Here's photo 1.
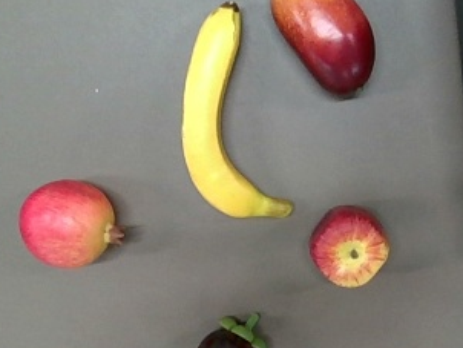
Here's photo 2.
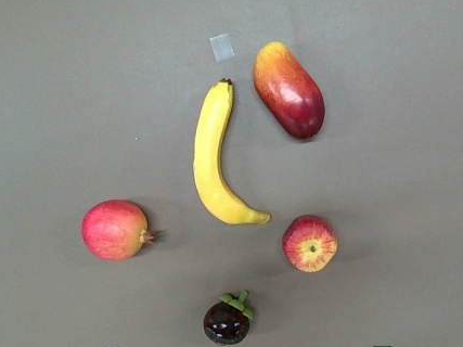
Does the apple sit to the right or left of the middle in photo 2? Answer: right
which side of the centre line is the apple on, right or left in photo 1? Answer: right
